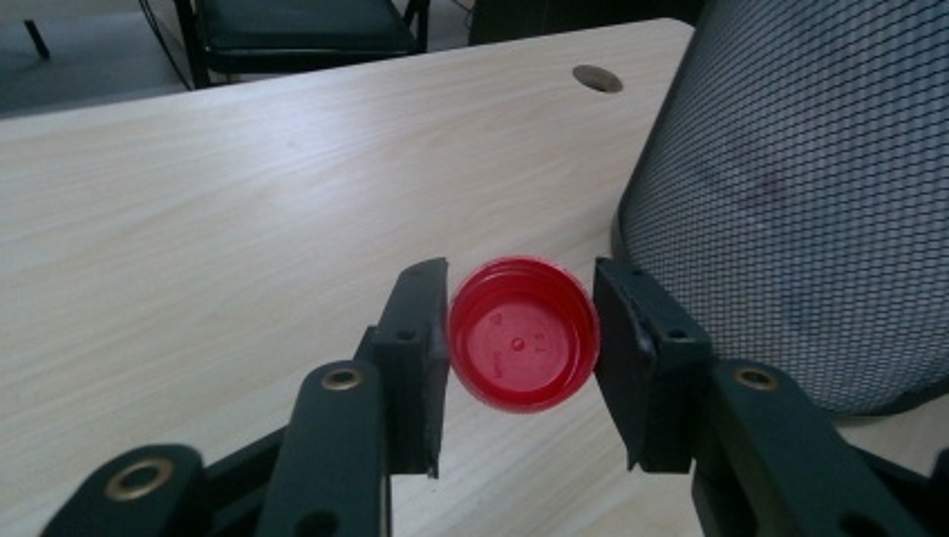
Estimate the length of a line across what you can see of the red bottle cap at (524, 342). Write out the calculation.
Physical size ≈ 2.8 cm
Edge pixels: (524, 258), (524, 412)
Apparent size = 412 - 258 = 154 px
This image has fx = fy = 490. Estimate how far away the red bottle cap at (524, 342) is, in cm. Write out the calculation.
Depth = focal length · physical size / apparent size = 490 · 2.8 / 154 = 8.9 cm
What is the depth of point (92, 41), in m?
1.44
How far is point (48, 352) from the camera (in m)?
0.19
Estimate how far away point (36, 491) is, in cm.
15.7
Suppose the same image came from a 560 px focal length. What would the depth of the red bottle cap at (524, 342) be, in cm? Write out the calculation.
Depth = focal length · physical size / apparent size = 560 · 2.8 / 154 = 10.2 cm
